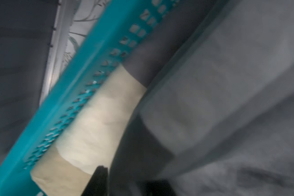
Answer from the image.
Robot self-check: advance 5 inches in gripper direction; still short of the cream cloth at [97, 128]? Yes or no?
No
How far left or right of the fingertips is the cream cloth at [97, 128]? No need to be exact. Tell me briefly.
About 1 inch to the left.
